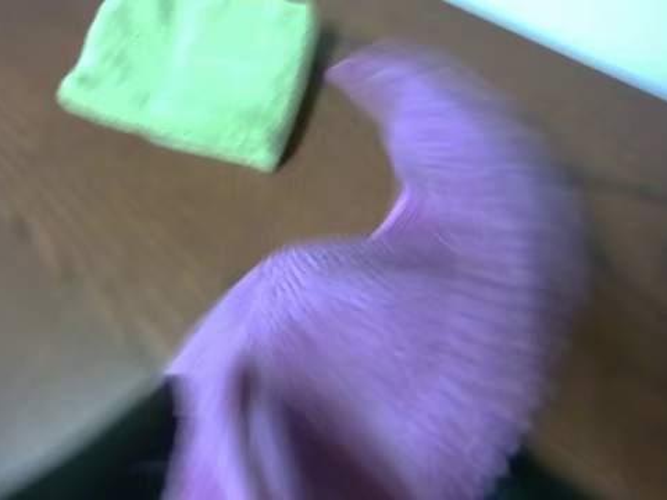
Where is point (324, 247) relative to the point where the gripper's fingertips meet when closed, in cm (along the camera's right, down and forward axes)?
(0.1, -3.6, 18.8)

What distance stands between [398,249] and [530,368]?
3.69 inches

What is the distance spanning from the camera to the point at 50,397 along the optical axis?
0.878 ft

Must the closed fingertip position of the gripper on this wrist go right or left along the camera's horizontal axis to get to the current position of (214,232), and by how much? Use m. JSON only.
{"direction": "left", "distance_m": 0.073}

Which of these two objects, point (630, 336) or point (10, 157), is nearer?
point (630, 336)

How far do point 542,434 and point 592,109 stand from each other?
0.211 meters

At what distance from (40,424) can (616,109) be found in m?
0.418

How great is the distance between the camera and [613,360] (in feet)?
0.822

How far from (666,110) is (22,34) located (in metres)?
0.518

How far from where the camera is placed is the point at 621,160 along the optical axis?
29.3 cm

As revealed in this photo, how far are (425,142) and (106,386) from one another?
259 mm

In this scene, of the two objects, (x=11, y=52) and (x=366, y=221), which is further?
(x=11, y=52)

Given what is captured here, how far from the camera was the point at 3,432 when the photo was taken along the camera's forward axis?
0.262 m

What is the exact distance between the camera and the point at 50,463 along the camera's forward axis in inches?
9.97

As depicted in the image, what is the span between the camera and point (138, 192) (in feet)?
1.036

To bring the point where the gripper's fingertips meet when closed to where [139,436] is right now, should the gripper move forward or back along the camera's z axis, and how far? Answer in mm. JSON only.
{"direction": "back", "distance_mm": 21}

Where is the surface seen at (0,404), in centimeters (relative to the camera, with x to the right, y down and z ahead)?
(-21.0, 9.8, 26.8)

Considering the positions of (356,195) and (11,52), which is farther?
(11,52)

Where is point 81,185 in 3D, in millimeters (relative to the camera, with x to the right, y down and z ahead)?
(-189, -48, 323)

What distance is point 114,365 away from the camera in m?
0.272

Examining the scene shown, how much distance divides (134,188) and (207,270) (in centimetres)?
9.0

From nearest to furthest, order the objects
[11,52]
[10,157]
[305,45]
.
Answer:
[305,45] < [10,157] < [11,52]

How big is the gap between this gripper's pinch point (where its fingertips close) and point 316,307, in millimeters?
152

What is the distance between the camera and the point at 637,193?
28.5 centimetres

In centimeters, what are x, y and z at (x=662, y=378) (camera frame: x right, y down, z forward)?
(17.1, 6.7, 24.6)

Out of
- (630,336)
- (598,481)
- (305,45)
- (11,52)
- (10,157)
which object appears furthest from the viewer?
(11,52)

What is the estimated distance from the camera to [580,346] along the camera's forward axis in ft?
0.835
